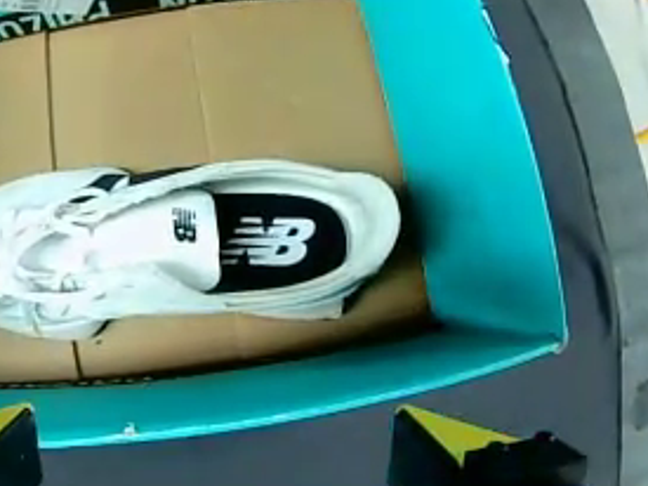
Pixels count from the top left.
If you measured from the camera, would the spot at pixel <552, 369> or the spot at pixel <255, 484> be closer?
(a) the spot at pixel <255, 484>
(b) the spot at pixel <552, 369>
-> a
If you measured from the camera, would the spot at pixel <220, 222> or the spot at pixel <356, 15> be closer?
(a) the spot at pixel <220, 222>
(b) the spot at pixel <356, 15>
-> a
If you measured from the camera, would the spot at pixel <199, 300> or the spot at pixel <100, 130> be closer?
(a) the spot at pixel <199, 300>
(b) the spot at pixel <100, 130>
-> a
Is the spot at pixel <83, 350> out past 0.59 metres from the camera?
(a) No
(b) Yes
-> a
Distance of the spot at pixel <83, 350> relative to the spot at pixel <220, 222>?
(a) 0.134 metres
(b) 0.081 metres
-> a
